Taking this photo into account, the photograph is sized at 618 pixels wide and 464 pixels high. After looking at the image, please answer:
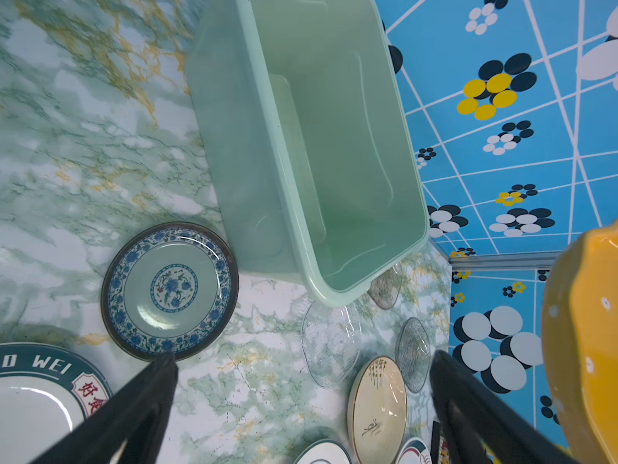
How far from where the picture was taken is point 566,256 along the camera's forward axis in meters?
0.175

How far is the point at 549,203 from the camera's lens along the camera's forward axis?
63.0 centimetres

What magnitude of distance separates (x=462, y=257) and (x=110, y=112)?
3.367 feet

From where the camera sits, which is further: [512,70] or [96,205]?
[512,70]

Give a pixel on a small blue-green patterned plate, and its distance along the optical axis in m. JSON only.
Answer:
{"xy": [170, 289], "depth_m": 0.318}

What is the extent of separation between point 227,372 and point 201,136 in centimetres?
31.2

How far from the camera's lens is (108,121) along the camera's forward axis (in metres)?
0.290

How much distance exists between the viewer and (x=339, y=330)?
1.715ft

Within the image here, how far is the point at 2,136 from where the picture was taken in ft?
0.759

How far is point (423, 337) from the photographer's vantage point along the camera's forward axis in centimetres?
73.3

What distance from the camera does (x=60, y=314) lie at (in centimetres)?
25.0

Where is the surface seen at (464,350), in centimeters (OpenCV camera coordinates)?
(47.7, 33.9, 84.1)

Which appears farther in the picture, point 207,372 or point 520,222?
point 520,222

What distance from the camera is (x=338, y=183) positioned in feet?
1.553

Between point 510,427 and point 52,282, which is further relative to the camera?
point 52,282

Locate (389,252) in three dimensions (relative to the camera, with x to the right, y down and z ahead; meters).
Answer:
(0.106, 0.024, 0.348)

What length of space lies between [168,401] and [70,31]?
1.284ft

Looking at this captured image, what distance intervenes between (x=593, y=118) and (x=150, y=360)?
2.440 ft
